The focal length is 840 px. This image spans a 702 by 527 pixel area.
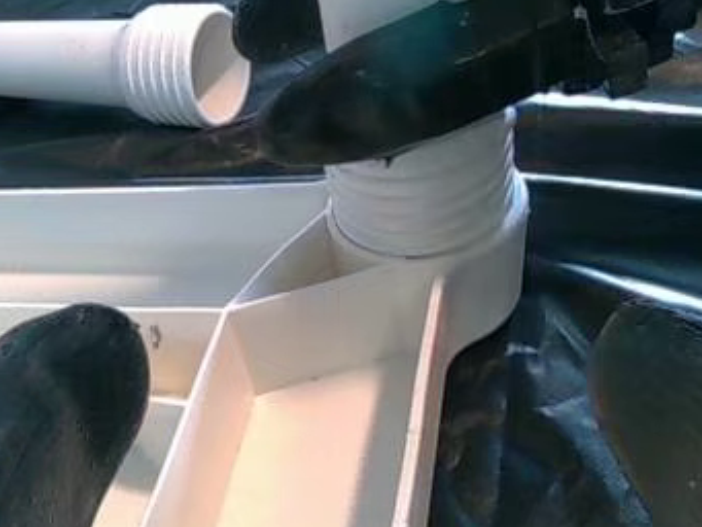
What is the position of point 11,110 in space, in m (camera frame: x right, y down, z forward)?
(-0.151, -0.068, 0.365)

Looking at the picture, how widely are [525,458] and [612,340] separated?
11.1 centimetres

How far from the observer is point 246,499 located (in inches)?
7.58

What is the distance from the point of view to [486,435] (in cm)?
21.1

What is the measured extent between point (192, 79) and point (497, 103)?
0.171 meters

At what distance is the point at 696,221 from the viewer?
25.8cm

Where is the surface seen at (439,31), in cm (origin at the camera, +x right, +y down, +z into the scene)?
(1.8, -4.8, 17.7)

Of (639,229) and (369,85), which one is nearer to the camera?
(369,85)

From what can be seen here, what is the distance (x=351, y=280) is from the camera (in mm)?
208

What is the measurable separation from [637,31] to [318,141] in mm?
71

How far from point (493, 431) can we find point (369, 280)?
0.158 feet

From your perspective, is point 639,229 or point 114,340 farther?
point 639,229

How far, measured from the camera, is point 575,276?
0.246 m

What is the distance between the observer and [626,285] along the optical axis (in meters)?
0.242

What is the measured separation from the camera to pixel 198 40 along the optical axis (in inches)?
12.58

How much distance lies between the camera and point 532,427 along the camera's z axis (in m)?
0.210

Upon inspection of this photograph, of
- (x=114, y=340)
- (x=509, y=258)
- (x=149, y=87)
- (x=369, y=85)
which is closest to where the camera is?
(x=114, y=340)

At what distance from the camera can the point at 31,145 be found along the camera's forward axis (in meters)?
0.336

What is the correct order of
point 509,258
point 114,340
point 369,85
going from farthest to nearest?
point 509,258 > point 369,85 > point 114,340

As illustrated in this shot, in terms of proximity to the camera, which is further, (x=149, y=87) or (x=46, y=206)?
(x=149, y=87)

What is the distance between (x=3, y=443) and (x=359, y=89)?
4.93 inches

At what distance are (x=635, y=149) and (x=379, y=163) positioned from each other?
0.402ft

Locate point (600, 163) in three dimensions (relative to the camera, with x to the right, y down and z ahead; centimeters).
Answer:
(8.1, -3.3, 28.3)
